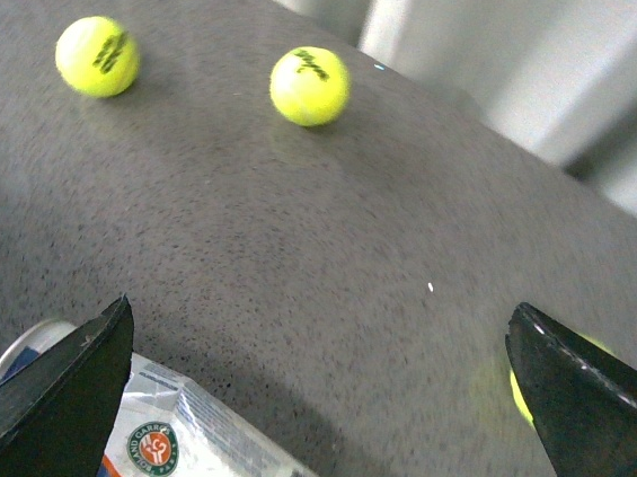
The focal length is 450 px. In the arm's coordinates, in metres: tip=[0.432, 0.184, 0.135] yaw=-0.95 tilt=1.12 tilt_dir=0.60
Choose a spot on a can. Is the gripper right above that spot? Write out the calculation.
Can: pixel (175, 431)
Going straight down, the gripper lands at: (268, 442)
Gap right in the image ≈ -0.051 m
Gap up in the image ≈ -0.003 m
Image right, in the arm's axes = (cos(yaw), sin(yaw)) = (cos(-0.95), sin(-0.95)) = (0.582, -0.813)
Image up, in the arm's axes = (-sin(yaw), cos(yaw)) = (0.813, 0.582)
Move = gap right * image right + gap up * image up = -0.051 * (0.582, -0.813) + (-0.003) * (0.813, 0.582) = (-0.032, 0.040) m
Goal = tip + move = (0.432, 0.184) + (-0.032, 0.040) = (0.400, 0.224) m
Distance to move = sqrt((-0.032)^2 + 0.040^2) = 0.051 m
Lined up (within 0.02 m)? 0.051 >= 0.02, so no
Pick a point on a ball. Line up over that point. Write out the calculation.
Ball: pixel (97, 53)
Going straight down, the gripper lands at: (268, 442)
Gap right in the image ≈ -0.155 m
Gap up in the image ≈ 0.287 m
Image right, in the arm's axes = (cos(yaw), sin(yaw)) = (cos(-0.95), sin(-0.95)) = (0.582, -0.813)
Image up, in the arm's axes = (-sin(yaw), cos(yaw)) = (0.813, 0.582)
Move = gap right * image right + gap up * image up = -0.155 * (0.582, -0.813) + 0.287 * (0.813, 0.582) = (0.143, 0.293) m
Goal = tip + move = (0.432, 0.184) + (0.143, 0.293) = (0.575, 0.477) m
Distance to move = sqrt(0.143^2 + 0.293^2) = 0.326 m
Lined up to begin with (within 0.02 m)? 0.326 >= 0.02, so no
